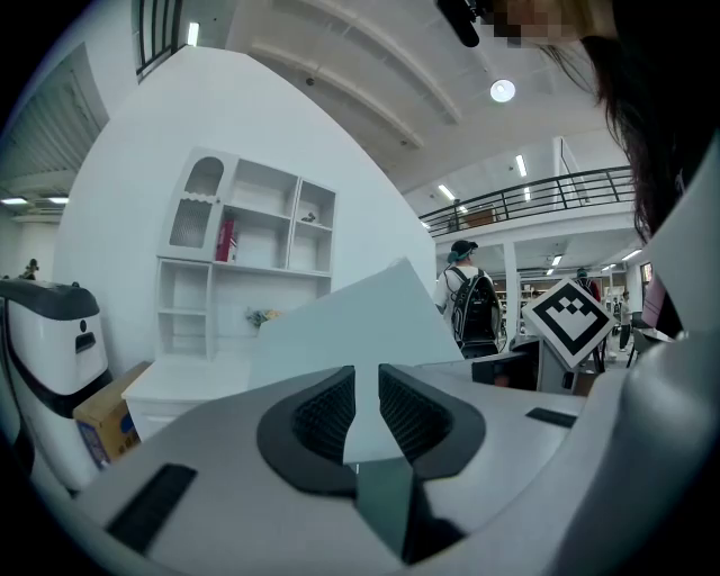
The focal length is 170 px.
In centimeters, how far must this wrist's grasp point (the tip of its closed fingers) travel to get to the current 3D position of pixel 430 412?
5.1

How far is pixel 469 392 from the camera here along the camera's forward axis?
0.214 feet

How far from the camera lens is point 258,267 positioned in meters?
0.835

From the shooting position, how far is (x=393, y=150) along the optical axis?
4447 millimetres

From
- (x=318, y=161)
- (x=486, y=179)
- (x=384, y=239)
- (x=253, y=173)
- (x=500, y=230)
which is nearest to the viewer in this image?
(x=253, y=173)

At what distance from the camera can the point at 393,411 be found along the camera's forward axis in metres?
0.094

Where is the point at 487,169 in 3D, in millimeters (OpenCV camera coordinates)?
(3965, -3638, 4040)

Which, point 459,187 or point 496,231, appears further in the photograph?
point 459,187

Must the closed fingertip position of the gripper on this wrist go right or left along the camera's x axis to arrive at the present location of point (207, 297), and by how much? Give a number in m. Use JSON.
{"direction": "left", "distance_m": 0.770}

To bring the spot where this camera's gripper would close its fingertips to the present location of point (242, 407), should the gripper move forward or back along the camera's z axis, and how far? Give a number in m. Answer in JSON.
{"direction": "back", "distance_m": 0.055}

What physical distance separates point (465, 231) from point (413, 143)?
10.593 ft

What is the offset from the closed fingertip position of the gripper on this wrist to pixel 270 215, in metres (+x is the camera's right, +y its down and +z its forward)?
(-0.545, -0.456, 0.776)

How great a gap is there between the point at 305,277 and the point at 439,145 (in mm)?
5835

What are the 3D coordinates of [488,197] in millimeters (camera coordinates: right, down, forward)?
(3237, -2221, 3484)

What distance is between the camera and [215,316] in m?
0.847

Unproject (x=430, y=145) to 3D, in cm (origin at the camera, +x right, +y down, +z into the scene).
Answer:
(210.7, -430.1, 420.5)

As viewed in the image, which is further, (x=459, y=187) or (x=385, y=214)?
(x=459, y=187)

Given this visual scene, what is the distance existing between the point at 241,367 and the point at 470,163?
6522 mm

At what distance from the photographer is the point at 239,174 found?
34.32 inches

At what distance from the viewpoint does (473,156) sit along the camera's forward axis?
3.869m

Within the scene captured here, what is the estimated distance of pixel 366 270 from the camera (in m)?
1.620

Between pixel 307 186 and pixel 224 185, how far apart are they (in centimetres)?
53.5

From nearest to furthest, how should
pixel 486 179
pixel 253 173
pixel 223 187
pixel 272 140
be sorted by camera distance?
pixel 223 187
pixel 253 173
pixel 272 140
pixel 486 179

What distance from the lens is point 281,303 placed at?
112.5cm

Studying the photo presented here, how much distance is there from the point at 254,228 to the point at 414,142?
5588 millimetres

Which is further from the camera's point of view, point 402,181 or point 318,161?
point 402,181

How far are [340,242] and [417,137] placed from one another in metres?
5.347
